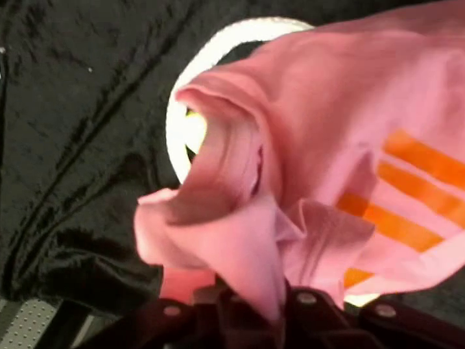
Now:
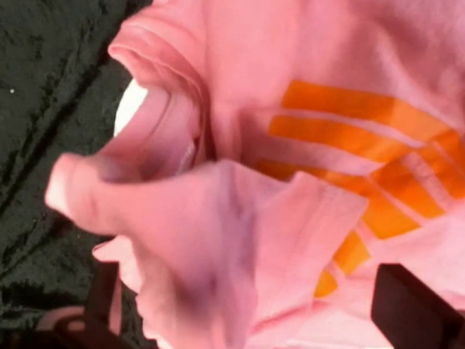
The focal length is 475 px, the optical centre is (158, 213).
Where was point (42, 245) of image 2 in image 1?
[96, 197]
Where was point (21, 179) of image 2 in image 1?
[87, 141]
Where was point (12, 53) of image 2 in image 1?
[95, 40]
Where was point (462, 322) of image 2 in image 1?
on the gripper
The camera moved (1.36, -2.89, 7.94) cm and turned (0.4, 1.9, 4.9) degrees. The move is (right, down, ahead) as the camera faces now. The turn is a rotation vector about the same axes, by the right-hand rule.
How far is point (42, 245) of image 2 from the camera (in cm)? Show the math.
In image 1: (96, 197)
Lens distortion: small
With the camera's turn undone = (96, 197) rotated by (-0.4, -1.9, -4.9) degrees = (79, 206)
Disparity in y = 206 - 245 = -39 px
Pixels from centre = 206 - 213 = -7 px
Depth = (focal length * move down - pixels from centre * move ahead) / disparity = (475 * (-2.89) - (-7) * 7.94) / (-39) = (-1372.75 - (-55.58)) / (-39) = -1317.17 / (-39) = 33.8 cm
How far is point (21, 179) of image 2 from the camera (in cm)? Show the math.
In image 1: (87, 141)
Lens distortion: small
With the camera's turn undone = (87, 141) rotated by (-0.4, -1.9, -4.9) degrees = (65, 151)
Disparity in x = 65 - 21 = 44 px
Pixels from centre = 65 - 158 = -93 px
Depth = (focal length * move right - pixels from centre * move ahead) / disparity = (475 * 1.36 - (-93) * 7.94) / 44 = (646 - (-738.42)) / 44 = 1384.42 / 44 = 31.5 cm
